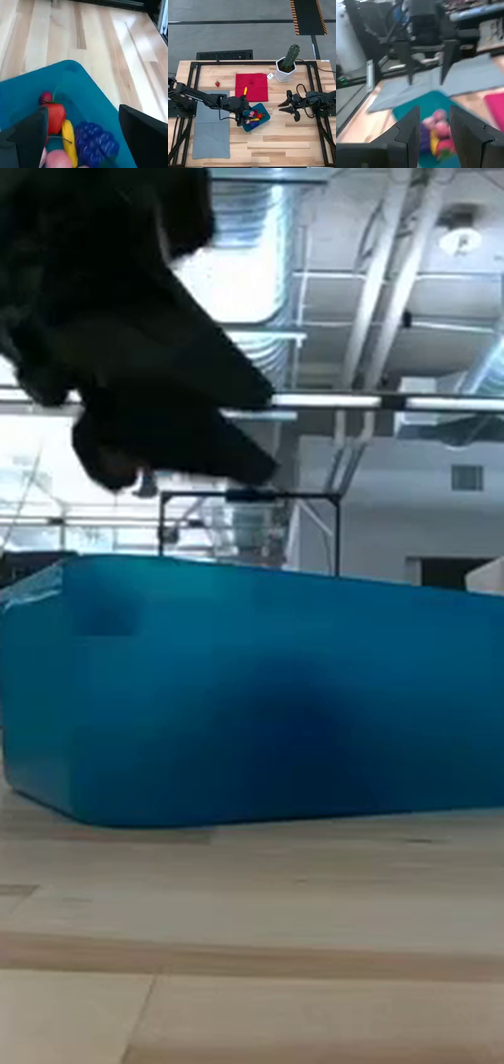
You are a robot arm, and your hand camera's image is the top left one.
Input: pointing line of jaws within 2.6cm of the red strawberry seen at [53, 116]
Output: nope
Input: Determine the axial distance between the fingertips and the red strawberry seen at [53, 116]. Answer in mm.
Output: 76
